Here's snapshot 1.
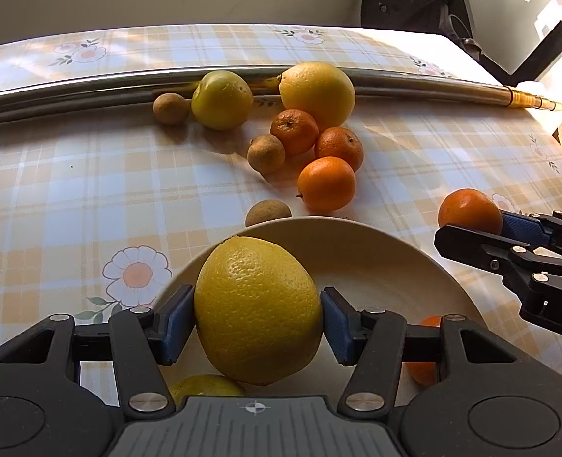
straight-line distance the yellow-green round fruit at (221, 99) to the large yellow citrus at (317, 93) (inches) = 3
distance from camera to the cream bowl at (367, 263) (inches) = 9
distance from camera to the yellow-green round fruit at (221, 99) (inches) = 10
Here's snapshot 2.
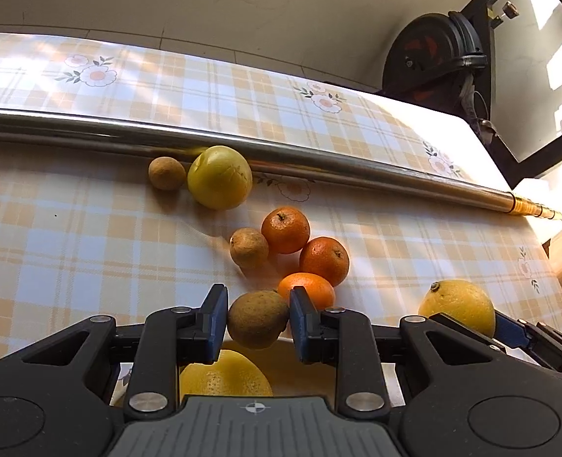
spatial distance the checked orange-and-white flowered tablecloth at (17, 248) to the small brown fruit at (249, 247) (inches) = 6
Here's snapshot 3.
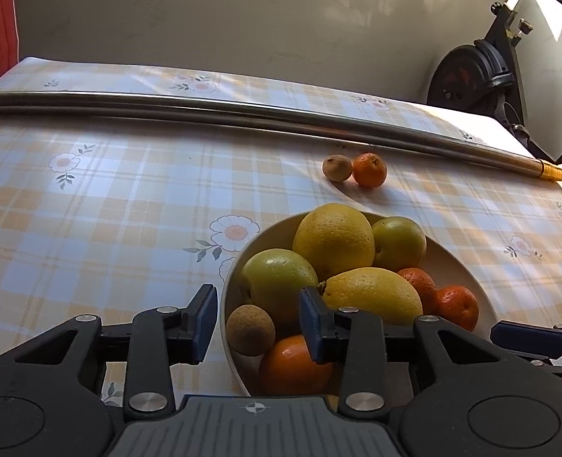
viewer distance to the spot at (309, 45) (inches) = 55
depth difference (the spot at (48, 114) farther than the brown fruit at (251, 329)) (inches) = 6
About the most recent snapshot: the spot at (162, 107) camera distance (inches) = 14
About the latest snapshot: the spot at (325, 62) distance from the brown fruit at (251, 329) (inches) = 59
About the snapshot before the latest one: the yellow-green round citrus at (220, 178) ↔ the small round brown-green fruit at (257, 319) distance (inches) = 6
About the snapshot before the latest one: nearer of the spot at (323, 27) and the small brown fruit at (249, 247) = small brown fruit at (249, 247)
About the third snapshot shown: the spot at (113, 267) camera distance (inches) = 9
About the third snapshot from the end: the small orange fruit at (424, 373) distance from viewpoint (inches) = 7
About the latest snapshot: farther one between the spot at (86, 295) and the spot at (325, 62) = spot at (325, 62)
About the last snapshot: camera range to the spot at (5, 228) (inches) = 9
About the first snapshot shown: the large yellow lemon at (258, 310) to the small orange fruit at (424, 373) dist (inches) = 4
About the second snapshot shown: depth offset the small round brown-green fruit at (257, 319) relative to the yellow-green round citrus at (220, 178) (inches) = -5
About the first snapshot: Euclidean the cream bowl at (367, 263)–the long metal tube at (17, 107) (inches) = 11
